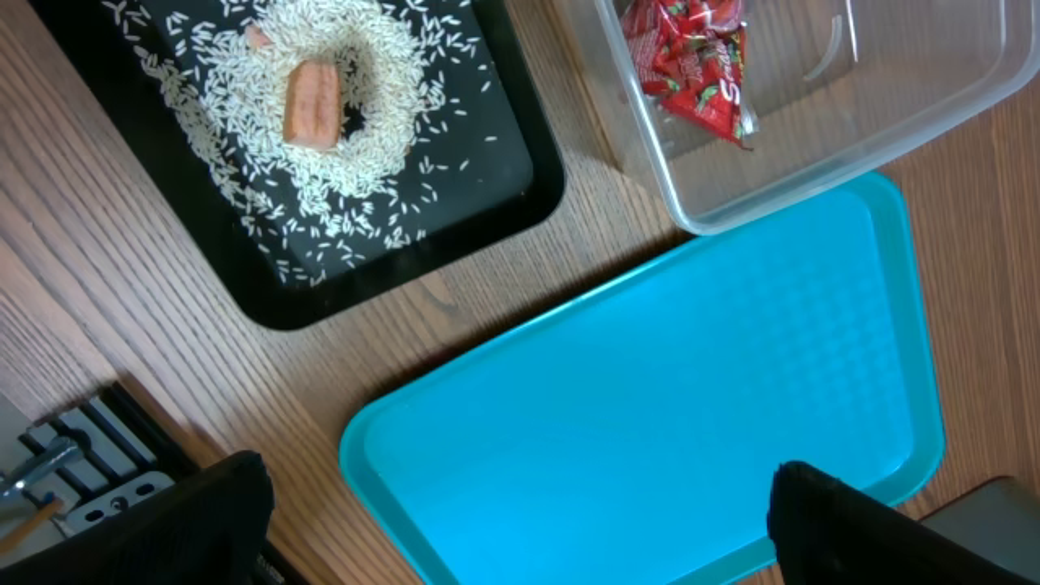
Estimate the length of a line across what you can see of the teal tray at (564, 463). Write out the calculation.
Real span ≈ 41.3 cm
Edge pixels: (407, 555), (921, 312)
Span in pixels = √((921 - 407)² + (555 - 312)²) = 569 px
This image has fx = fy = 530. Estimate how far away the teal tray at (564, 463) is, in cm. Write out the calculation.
Distance from the camera = focal length × real span / span in pixels = 530 × 41.3 / 569 = 38.5 cm
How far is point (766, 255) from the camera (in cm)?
35.6
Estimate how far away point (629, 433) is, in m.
0.389
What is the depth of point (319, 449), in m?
0.357
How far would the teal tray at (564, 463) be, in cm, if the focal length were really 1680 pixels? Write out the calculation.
Distance from the camera = focal length × real span / span in pixels = 1680 × 41.3 / 569 = 121.9 cm
